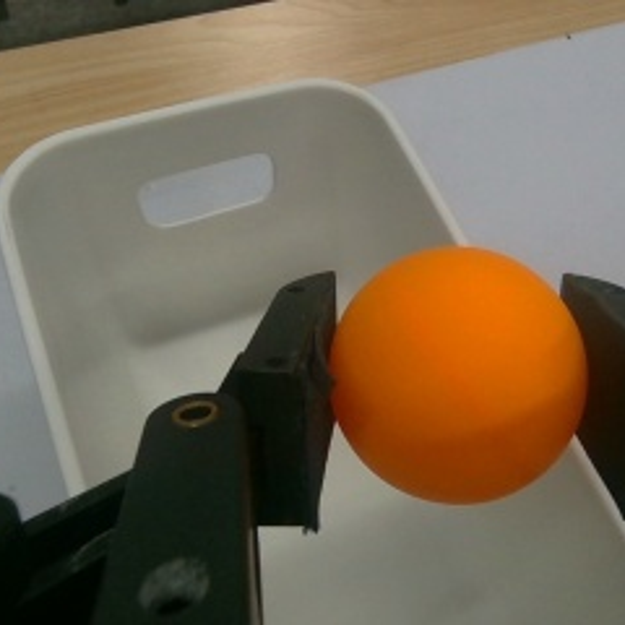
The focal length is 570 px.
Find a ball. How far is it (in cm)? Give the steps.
Position in the image: (459, 376)
Edges: (334, 375), (587, 375)
Apparent size = 587 - 334 = 253 px
Real size ≈ 4.0 cm
Distance from the camera = focal length · real size / apparent size = 570 · 4.0 / 253 = 9.0 cm
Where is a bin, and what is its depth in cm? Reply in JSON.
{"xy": [32, 261], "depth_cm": 12.9}
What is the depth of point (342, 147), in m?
0.173
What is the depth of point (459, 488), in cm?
8.6
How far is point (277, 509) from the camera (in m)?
0.081
